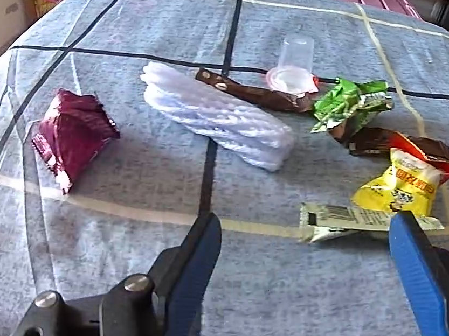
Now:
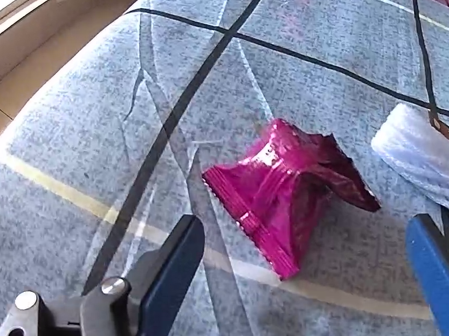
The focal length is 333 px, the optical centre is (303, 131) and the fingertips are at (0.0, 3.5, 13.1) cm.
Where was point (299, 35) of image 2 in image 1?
[120, 39]
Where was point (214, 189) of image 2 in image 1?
[36, 147]
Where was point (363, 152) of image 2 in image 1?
[143, 108]
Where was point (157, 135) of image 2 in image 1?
[9, 122]
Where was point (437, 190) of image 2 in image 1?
[193, 122]
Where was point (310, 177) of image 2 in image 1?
[71, 119]
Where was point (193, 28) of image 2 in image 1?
[44, 52]
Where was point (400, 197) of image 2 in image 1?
[169, 135]
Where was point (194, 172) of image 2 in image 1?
[27, 140]
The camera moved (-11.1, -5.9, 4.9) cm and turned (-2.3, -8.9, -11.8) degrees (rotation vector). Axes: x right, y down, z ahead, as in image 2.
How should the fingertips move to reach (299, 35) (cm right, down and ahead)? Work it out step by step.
In image 1: (120, 39)
Lens distortion: too large to triangulate
Depth by eye ~ 25.9 cm
Right of the camera ~ -0.3 cm
Down from the camera ~ -7.7 cm
Offset = (right, down, depth) - fingertips = (-0.3, -7.7, 25.9) - (0.0, 3.5, 13.1) = (-0.3, -11.2, 12.8) cm
Is that point where the fingertips would close? no
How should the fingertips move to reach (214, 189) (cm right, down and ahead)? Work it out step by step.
In image 1: (36, 147)
Lens distortion: too large to triangulate
Depth by eye ~ 15.2 cm
Right of the camera ~ -4.2 cm
Down from the camera ~ 2.8 cm
Offset = (right, down, depth) - fingertips = (-4.2, 2.8, 15.2) - (0.0, 3.5, 13.1) = (-4.2, -0.7, 2.1) cm
Is that point where the fingertips would close? no
